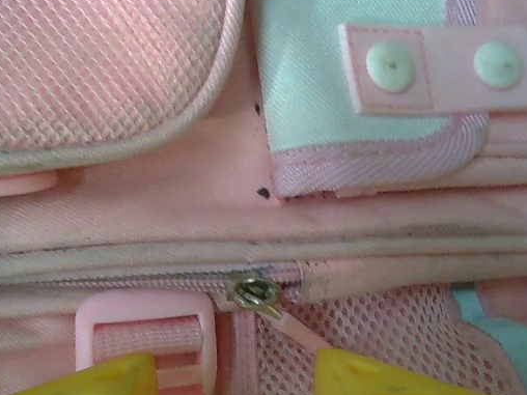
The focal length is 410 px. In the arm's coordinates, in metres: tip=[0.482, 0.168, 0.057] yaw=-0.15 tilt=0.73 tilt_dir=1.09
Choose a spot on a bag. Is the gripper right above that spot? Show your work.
Bag: pixel (42, 84)
Where the gripper would land: (222, 367)
Gap right in the picture ≈ -0.044 m
Gap up in the picture ≈ 0.062 m
Picture right, in the arm's axes = (cos(yaw), sin(yaw)) = (cos(-0.15), sin(-0.15)) = (0.989, -0.149)
Picture up, in the arm's axes = (-sin(yaw), cos(yaw)) = (0.149, 0.989)
Move = gap right * picture right + gap up * picture up = -0.044 * (0.989, -0.149) + 0.062 * (0.149, 0.989) = (-0.034, 0.068) m
Target = tip + move = (0.482, 0.168) + (-0.034, 0.068) = (0.448, 0.236) m
Distance to move = sqrt((-0.034)^2 + 0.068^2) = 0.076 m
Lined up (within 0.02 m)? 0.076 >= 0.02, so no
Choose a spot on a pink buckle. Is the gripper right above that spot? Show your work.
Pink buckle: pixel (166, 325)
Where the gripper would land: (222, 367)
Gap right in the picture ≈ -0.015 m
Gap up in the picture ≈ 0.011 m
Picture right, in the arm's axes = (cos(yaw), sin(yaw)) = (cos(-0.15), sin(-0.15)) = (0.989, -0.149)
Picture up, in the arm's axes = (-sin(yaw), cos(yaw)) = (0.149, 0.989)
Move = gap right * picture right + gap up * picture up = -0.015 * (0.989, -0.149) + 0.011 * (0.149, 0.989) = (-0.013, 0.013) m
Target = tip + move = (0.482, 0.168) + (-0.013, 0.013) = (0.469, 0.181) m
Distance to move = sqrt((-0.013)^2 + 0.013^2) = 0.018 m
Lined up (within 0.02 m)? 0.018 < 0.02, so yes
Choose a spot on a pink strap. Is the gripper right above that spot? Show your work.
Pink strap: pixel (447, 86)
Where the gripper would land: (222, 367)
Gap right in the picture ≈ 0.055 m
Gap up in the picture ≈ 0.070 m
Picture right, in the arm's axes = (cos(yaw), sin(yaw)) = (cos(-0.15), sin(-0.15)) = (0.989, -0.149)
Picture up, in the arm's axes = (-sin(yaw), cos(yaw)) = (0.149, 0.989)
Move = gap right * picture right + gap up * picture up = 0.055 * (0.989, -0.149) + 0.070 * (0.149, 0.989) = (0.065, 0.061) m
Target = tip + move = (0.482, 0.168) + (0.065, 0.061) = (0.547, 0.229) m
Distance to move = sqrt(0.065^2 + 0.061^2) = 0.089 m
Lined up (within 0.02 m)? 0.089 >= 0.02, so no
